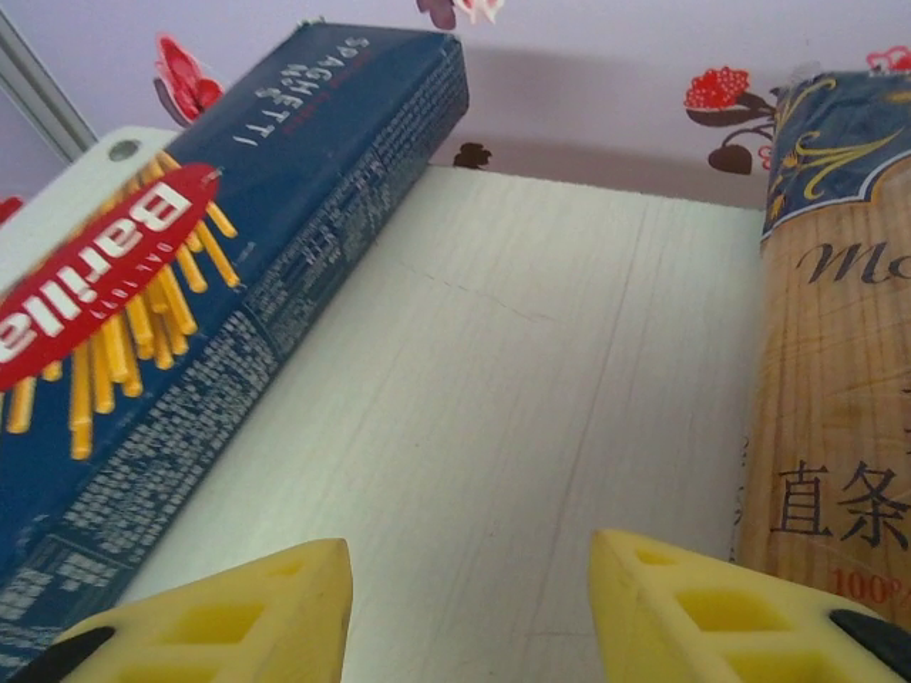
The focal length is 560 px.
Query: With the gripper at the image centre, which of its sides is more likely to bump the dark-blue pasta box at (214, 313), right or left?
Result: left
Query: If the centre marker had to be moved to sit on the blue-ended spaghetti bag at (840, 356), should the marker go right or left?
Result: right
